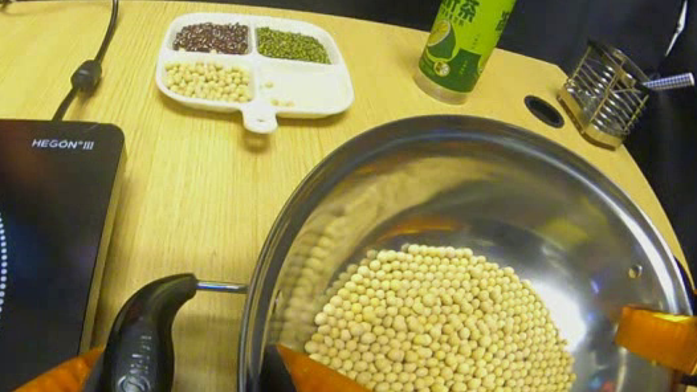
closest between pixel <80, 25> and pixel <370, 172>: pixel <370, 172>
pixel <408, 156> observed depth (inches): 8.3
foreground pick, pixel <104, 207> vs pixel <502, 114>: pixel <104, 207>
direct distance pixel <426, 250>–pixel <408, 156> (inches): 2.7
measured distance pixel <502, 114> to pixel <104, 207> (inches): 14.7
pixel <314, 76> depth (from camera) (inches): 13.7
